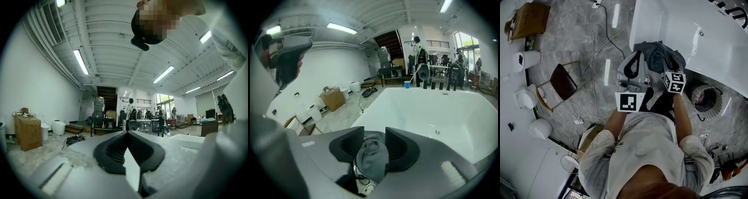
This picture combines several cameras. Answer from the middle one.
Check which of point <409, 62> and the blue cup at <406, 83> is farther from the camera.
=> point <409, 62>
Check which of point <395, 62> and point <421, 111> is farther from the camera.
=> point <395, 62>
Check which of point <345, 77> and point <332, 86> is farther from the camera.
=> point <345, 77>
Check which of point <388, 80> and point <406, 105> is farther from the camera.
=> point <388, 80>
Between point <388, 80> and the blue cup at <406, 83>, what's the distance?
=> 2.35 metres
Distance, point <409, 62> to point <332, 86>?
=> 3.71 metres
